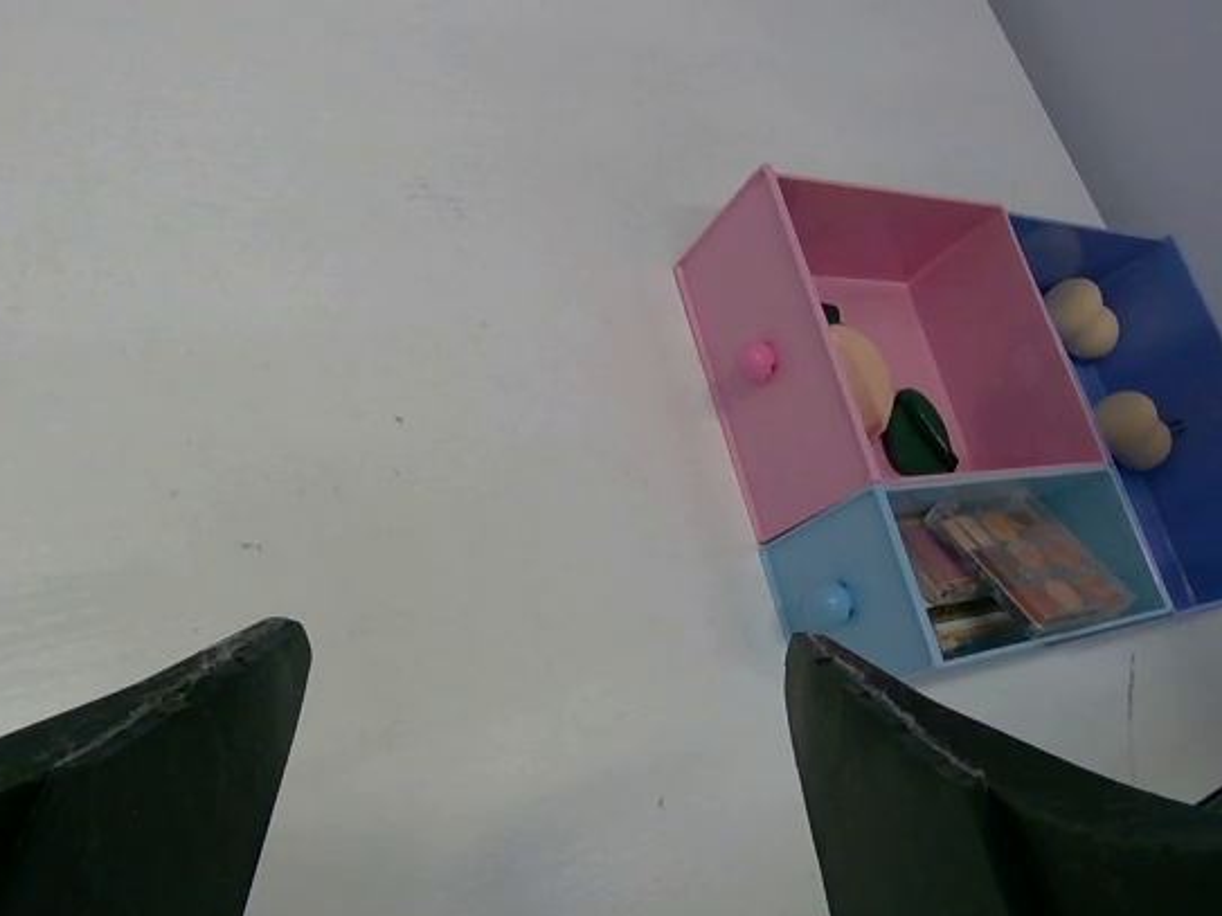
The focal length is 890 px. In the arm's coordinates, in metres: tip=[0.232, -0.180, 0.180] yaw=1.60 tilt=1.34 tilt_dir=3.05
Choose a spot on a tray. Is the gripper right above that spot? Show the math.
Tray: at (734, 295)
Going straight down, the gripper lands at: (321, 791)
Error right in the image ≈ 0.148 m
Error up in the image ≈ 0.226 m
Image right, in the arm's axes = (cos(yaw), sin(yaw)) = (cos(1.60), sin(1.60)) = (-0.029, 1.000)
Image up, in the arm's axes = (-sin(yaw), cos(yaw)) = (-1.000, -0.029)
Move = error right × image right + error up × image up = 0.148 × (-0.029, 1.000) + 0.226 × (-1.000, -0.029) = (-0.230, 0.141) m
Goal = tip + move = (0.232, -0.180) + (-0.230, 0.141) = (0.002, -0.039) m
Distance to move = √((-0.230)² + 0.141²) = 0.270 m
Lined up (within 0.02 m)? 0.270 ≥ 0.02, so no
